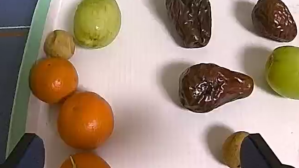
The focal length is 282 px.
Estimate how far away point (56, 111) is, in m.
0.21
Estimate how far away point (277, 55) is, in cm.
19.3
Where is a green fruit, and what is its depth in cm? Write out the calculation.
Location: (97, 19)
Edges: (73, 19), (121, 19)
Size in the image = 121 − 73 = 48 px
Actual size ≈ 3.8 cm
Distance = focal length × actual size ÷ size in the image = 282 × 3.8 ÷ 48 = 22.3 cm
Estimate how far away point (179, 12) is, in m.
0.22
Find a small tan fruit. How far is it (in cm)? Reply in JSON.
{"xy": [59, 44], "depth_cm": 21.6}
